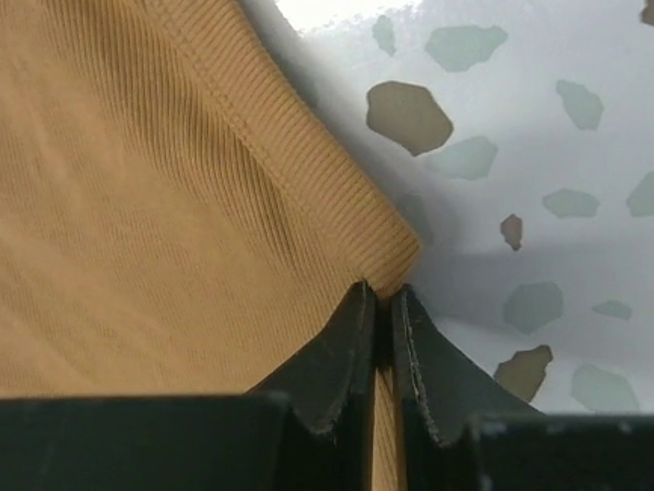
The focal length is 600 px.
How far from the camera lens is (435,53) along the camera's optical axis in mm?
126

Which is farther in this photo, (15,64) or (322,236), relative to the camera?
(15,64)

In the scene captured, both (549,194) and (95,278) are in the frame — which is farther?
(95,278)

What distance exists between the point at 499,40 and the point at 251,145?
0.065 meters

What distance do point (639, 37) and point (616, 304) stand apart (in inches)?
2.29

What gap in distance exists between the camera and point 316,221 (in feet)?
0.481

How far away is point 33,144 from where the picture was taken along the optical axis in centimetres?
19.2

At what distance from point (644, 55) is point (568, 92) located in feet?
0.052

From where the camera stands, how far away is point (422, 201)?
0.464 ft

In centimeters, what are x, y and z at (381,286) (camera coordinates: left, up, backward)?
(-1.3, -1.0, -14.2)

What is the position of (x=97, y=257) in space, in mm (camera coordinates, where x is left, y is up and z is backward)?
(73, -4, -197)

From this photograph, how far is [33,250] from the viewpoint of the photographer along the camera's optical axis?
0.211 metres

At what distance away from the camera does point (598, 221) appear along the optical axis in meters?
0.124

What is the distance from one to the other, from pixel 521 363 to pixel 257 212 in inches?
3.06

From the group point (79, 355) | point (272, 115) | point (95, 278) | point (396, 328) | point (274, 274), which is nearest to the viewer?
point (396, 328)

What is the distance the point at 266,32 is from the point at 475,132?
0.056m

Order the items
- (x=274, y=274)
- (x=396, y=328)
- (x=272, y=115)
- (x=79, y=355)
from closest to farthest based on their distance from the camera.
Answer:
1. (x=396, y=328)
2. (x=272, y=115)
3. (x=274, y=274)
4. (x=79, y=355)

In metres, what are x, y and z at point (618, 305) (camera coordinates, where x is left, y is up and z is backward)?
(-0.066, -0.014, -0.129)

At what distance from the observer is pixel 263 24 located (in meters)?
0.143

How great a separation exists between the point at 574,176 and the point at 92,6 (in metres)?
0.129

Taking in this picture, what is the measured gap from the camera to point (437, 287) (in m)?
0.149

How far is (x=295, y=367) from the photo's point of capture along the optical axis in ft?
0.304

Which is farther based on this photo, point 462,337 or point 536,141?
point 462,337
